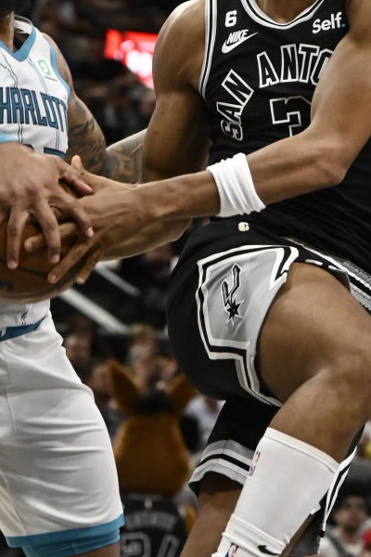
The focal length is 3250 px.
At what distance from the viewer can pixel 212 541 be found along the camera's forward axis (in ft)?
26.6

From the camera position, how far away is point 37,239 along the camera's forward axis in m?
7.29

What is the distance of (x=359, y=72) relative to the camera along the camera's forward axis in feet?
25.7

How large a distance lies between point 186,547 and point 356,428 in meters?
0.74

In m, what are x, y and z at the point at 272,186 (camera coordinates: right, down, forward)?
(0.20, -0.22, 7.67)

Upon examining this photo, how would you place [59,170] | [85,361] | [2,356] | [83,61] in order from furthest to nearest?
[83,61], [85,361], [2,356], [59,170]

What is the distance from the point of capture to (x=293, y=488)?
7561 mm

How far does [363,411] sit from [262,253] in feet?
1.86

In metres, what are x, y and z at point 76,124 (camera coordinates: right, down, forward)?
(-0.33, -0.47, 9.93)

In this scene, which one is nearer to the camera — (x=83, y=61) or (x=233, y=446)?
(x=233, y=446)

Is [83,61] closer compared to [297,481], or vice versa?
[297,481]

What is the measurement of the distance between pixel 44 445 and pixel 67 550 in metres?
0.32

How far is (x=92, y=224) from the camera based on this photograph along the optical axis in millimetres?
7415

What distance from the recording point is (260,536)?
7595 millimetres

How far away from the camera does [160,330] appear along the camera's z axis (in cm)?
2877

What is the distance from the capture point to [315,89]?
8.23 metres

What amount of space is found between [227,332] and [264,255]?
212mm

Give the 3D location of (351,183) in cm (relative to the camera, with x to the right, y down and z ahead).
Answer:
(43, -25, 840)

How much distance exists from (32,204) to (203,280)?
0.98 meters

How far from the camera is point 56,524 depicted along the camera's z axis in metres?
9.24

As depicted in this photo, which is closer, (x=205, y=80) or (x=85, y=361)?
(x=205, y=80)

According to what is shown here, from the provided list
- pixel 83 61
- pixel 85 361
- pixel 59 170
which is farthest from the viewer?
pixel 83 61

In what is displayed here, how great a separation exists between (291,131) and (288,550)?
1.13 meters
